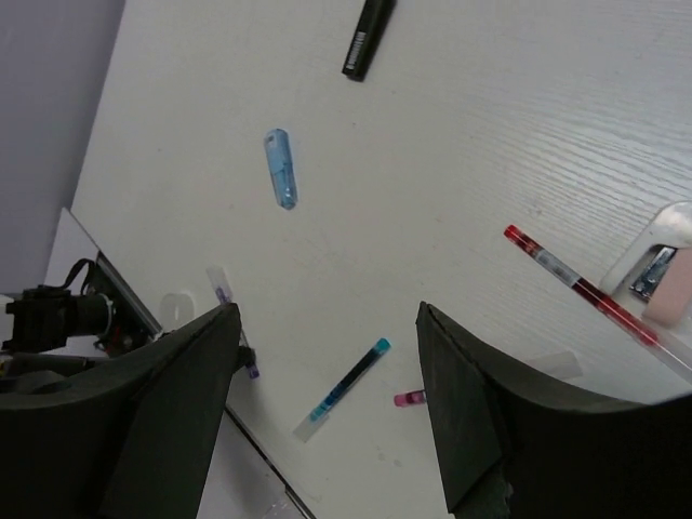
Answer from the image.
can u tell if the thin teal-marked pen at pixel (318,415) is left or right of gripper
Left.
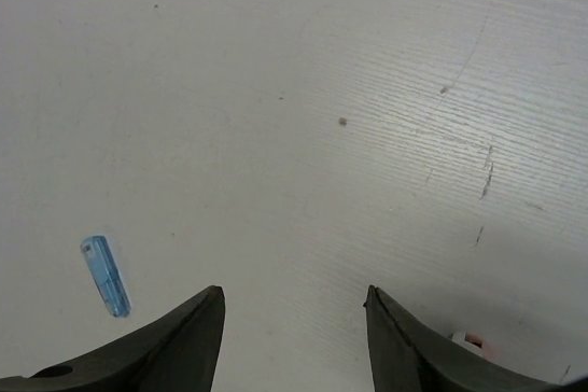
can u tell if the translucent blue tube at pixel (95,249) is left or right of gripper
Left.
